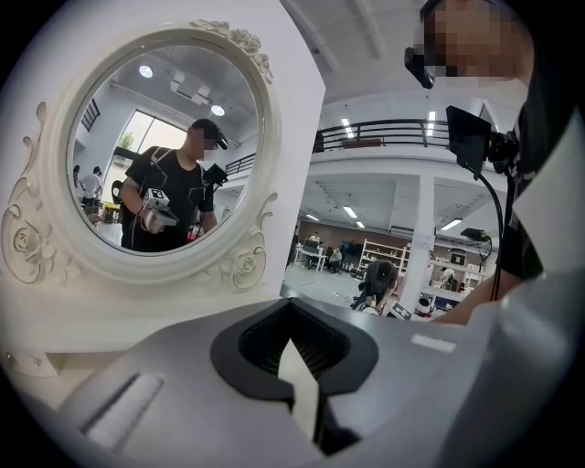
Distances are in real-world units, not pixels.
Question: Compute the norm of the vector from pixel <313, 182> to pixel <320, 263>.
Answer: 9.8 ft.

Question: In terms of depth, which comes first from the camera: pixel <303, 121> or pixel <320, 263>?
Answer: Pixel <303, 121>.

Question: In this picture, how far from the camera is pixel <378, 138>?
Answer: 7.0 ft.

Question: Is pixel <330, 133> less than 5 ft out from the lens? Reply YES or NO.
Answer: NO.

